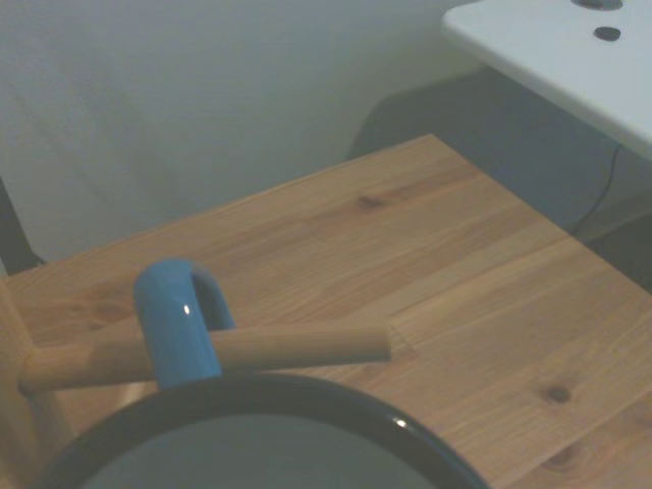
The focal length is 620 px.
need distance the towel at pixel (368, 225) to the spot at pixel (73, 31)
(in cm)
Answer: I can't find the towel in this picture.
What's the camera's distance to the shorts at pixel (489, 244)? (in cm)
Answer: I don't see the shorts anywhere in the frame.
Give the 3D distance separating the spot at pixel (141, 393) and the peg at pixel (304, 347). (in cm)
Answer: 29.8 centimetres
